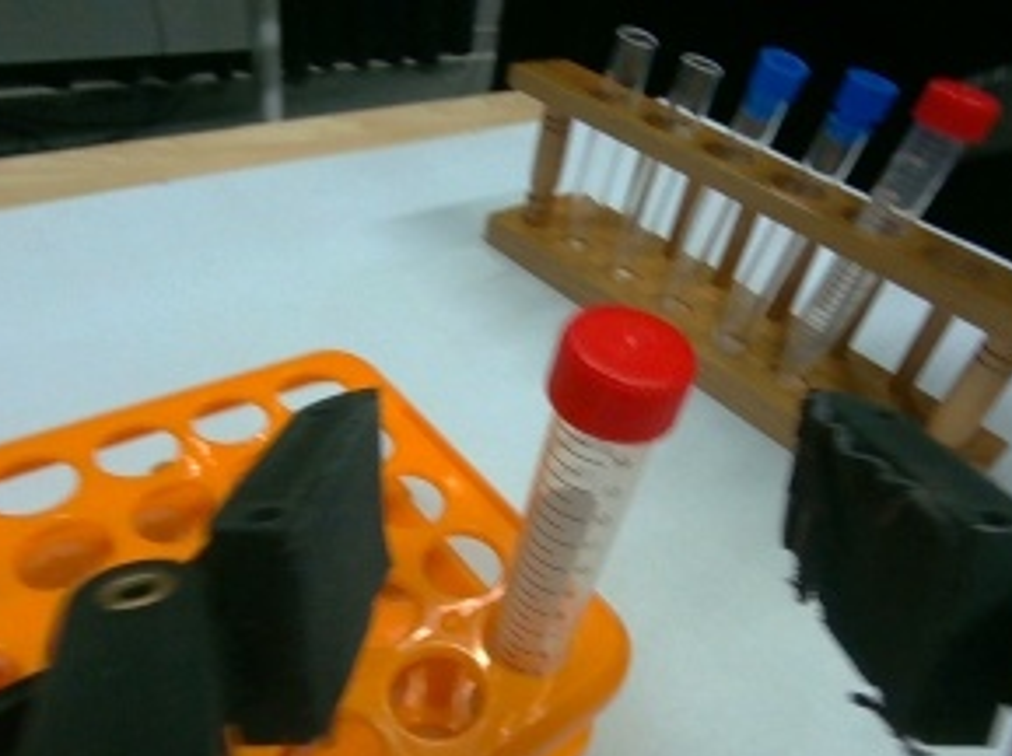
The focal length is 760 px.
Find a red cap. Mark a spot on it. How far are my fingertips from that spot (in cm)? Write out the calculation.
Where the fingertips would meet: pixel (583, 472), depth ≈ 11.4 cm
Red cap: pixel (625, 358), depth ≈ 10.8 cm
Forward = object depth − fingertip depth = 10.8 − 11.4 = -0.6 cm
Right of the fingertips ≈ 0.5 cm
Down from the fingertips ≈ -1.6 cm
Distance = √(forward² + right² + down²) = √((-0.6)² + 0.5² + (-1.6)²) = 1.8 cm
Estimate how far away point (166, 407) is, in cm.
18.8
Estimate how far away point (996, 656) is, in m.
0.07
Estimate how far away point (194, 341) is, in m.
0.29
